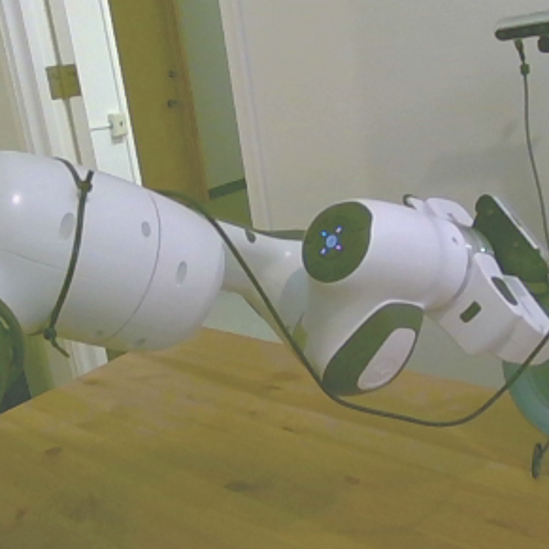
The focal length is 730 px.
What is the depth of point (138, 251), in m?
0.436
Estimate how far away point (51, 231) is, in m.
0.402
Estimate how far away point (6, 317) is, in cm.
37.9
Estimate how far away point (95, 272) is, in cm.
41.8
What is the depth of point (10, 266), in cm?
39.3
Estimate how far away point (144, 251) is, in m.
0.438
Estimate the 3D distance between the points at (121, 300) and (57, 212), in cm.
6.5
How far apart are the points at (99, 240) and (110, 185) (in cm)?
4.2
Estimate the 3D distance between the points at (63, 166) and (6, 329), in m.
0.105
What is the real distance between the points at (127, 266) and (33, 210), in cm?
6.3
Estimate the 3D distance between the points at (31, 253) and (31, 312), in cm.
3.5
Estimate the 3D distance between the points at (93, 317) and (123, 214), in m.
0.063
